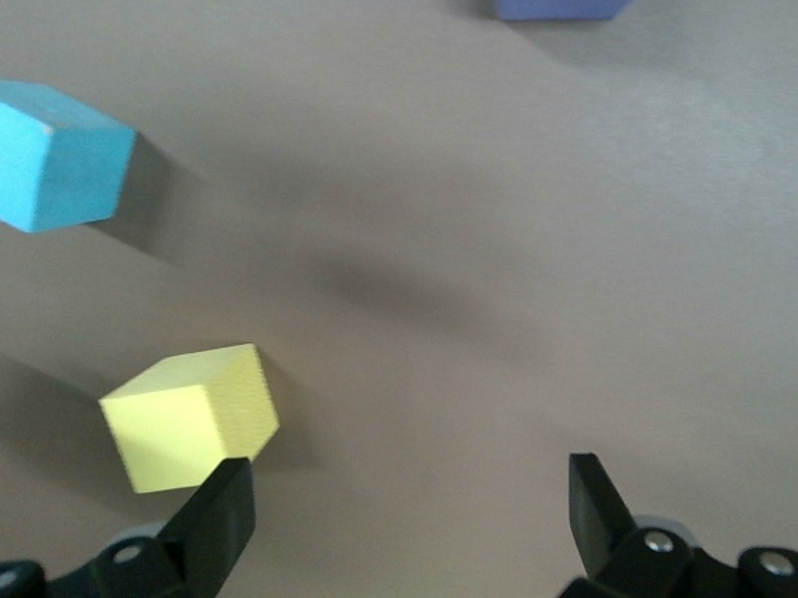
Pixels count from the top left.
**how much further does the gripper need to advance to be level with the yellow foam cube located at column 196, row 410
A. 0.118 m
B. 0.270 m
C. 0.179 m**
A.

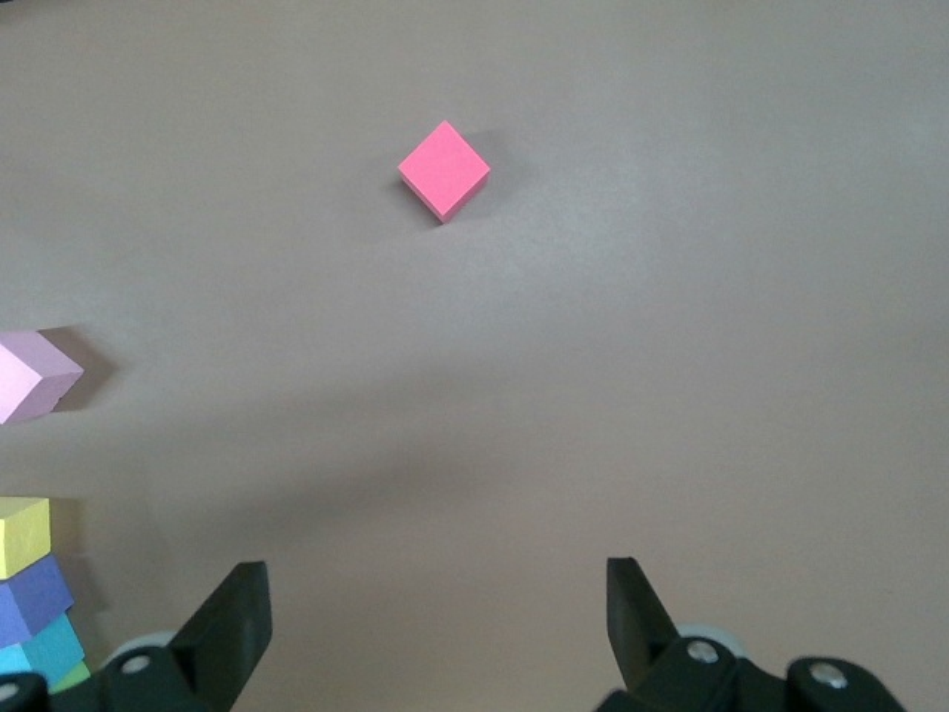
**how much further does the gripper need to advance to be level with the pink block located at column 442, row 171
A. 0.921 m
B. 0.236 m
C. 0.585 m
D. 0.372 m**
D.

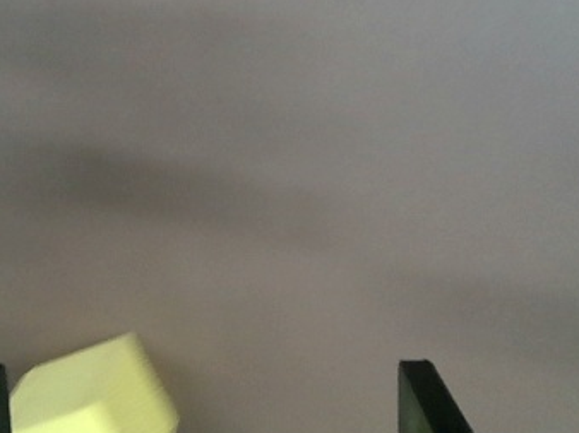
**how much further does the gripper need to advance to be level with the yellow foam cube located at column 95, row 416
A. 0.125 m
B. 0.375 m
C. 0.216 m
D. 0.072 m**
A.

